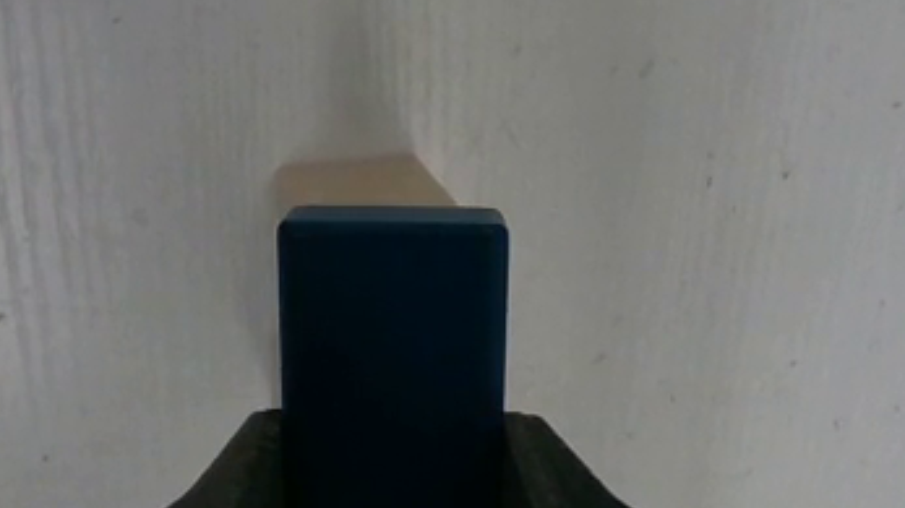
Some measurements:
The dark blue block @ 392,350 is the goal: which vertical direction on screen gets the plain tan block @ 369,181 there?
down
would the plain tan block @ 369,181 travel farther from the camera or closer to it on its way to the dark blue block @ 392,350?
closer
